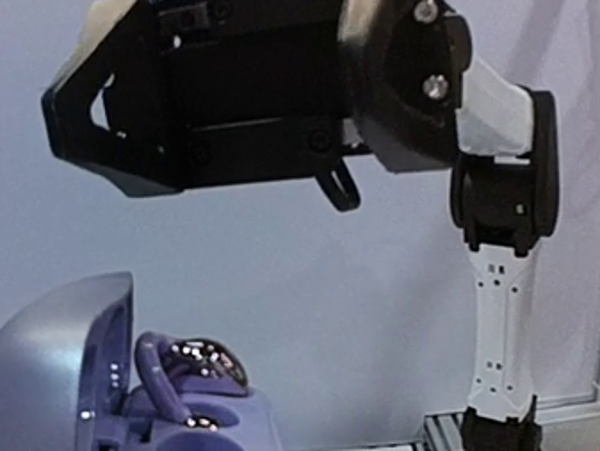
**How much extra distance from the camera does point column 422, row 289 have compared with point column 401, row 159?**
Around 681 mm, I think.

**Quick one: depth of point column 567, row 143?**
Depth: 789 mm.

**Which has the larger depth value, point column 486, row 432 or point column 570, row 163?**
Point column 570, row 163 is the farther one.

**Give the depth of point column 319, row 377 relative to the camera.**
Point column 319, row 377 sits about 847 mm away.

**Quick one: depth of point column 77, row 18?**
Somewhere near 738 mm.

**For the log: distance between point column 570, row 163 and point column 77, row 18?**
~698 mm

